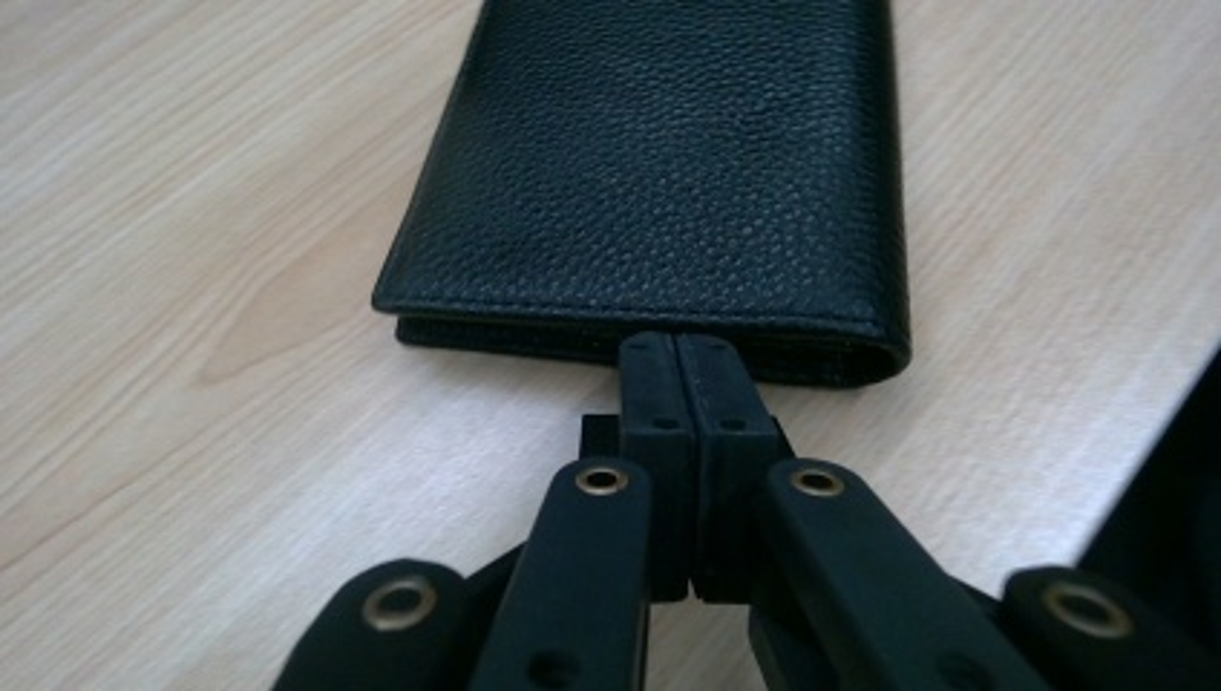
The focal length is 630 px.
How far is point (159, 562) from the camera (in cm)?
11.2
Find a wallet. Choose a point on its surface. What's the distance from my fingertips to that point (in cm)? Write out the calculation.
Where the fingertips would meet: pixel (664, 387), depth ≈ 11.4 cm
Wallet: pixel (658, 188), depth ≈ 10.2 cm
Forward = object depth − fingertip depth = 10.2 − 11.4 = -1.2 cm
Right of the fingertips ≈ -0.2 cm
Down from the fingertips ≈ -3.3 cm
Distance = √(forward² + right² + down²) = √((-1.2)² + (-0.2)² + (-3.3)²) = 3.5 cm
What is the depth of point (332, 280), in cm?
13.6
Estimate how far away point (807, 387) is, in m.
0.104
